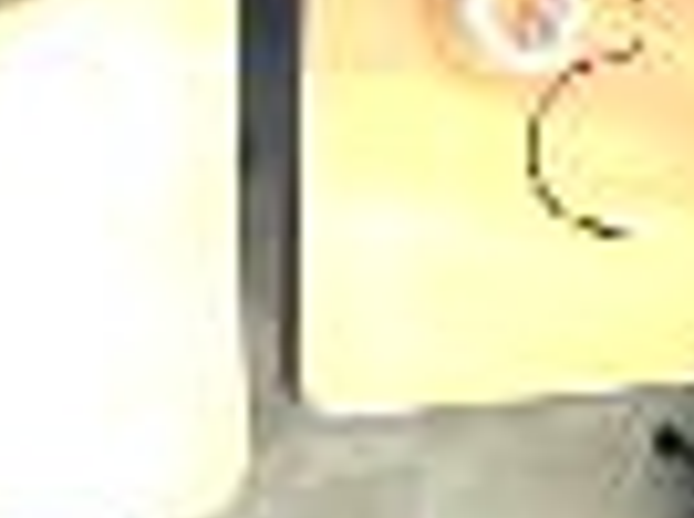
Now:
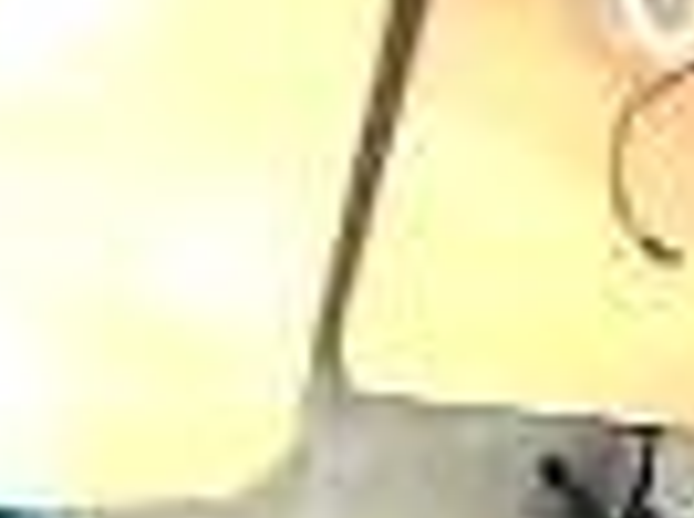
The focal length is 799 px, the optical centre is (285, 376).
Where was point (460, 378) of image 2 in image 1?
[414, 387]
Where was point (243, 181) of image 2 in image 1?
[153, 293]
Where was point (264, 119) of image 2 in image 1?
[158, 246]
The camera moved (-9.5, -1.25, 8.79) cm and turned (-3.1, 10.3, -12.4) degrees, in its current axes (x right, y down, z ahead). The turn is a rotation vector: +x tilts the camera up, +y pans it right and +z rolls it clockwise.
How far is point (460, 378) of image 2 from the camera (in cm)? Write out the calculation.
Same point in image 1: (414, 387)
Lens distortion: small
Without the rotation = (414, 387) rotated by (3.1, -10.3, 12.4) degrees = (270, 356)
Parallax in x = 270 - 460 = -190 px
Pixels from centre = 270 - 285 = -15 px
Depth = (focal length * move right - pixels from centre * move ahead) / parallax = (799 * (-9.5) - (-15) * 8.79) / (-190) = (-7590.5 - (-131.85)) / (-190) = -7458.65 / (-190) = 39.3 cm
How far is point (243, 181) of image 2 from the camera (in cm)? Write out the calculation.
Same point in image 1: (153, 293)
Lens distortion: small
Without the rotation = (153, 293) rotated by (3.1, -10.3, 12.4) degrees = (26, 200)
Parallax in x = 26 - 243 = -217 px
Pixels from centre = 26 - 285 = -259 px
Depth = (focal length * move right - pixels from centre * move ahead) / parallax = (799 * (-9.5) - (-259) * 8.79) / (-217) = (-7590.5 - (-2276.61)) / (-217) = -5313.89 / (-217) = 24.5 cm
